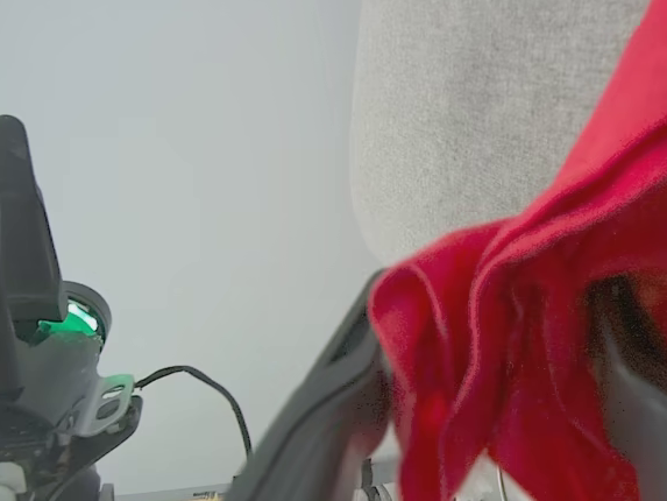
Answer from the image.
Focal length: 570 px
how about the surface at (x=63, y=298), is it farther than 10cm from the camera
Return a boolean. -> True
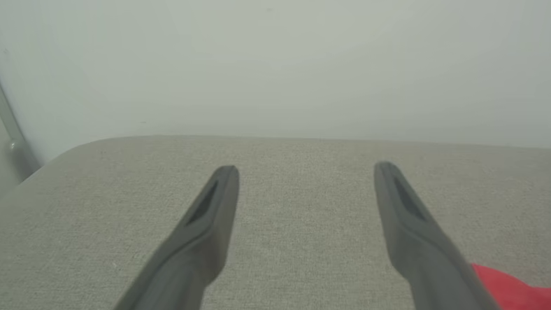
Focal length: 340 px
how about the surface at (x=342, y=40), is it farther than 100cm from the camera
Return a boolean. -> False
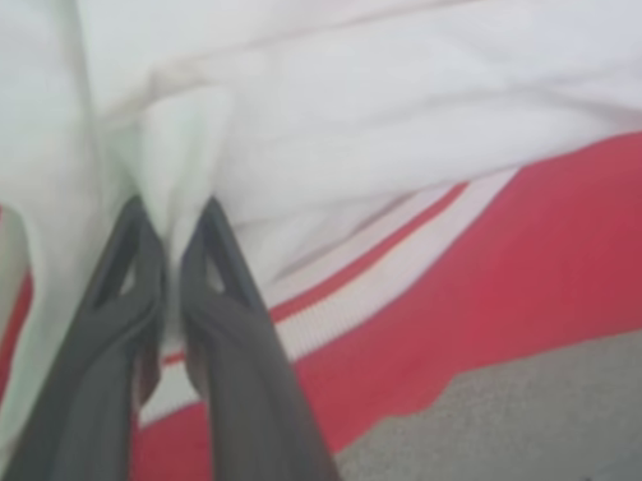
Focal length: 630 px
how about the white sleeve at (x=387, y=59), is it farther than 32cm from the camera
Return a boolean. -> False
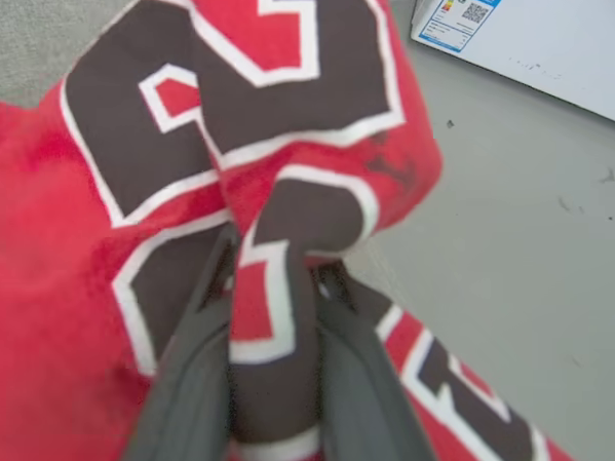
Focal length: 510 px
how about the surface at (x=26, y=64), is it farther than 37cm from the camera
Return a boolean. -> False
